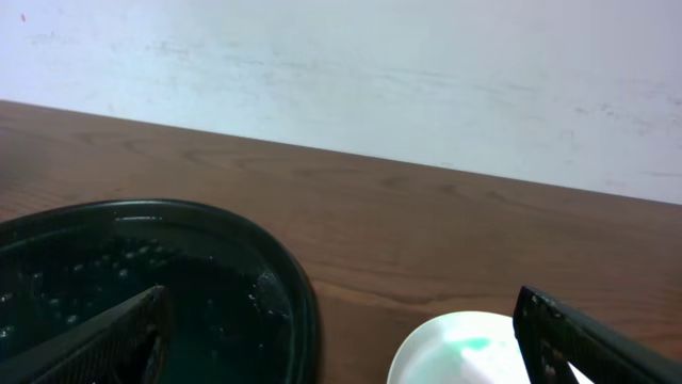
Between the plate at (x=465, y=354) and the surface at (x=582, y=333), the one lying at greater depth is the plate at (x=465, y=354).
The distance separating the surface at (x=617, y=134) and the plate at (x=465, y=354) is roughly 18in.
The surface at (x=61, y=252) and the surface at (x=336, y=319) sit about 11in from each other.
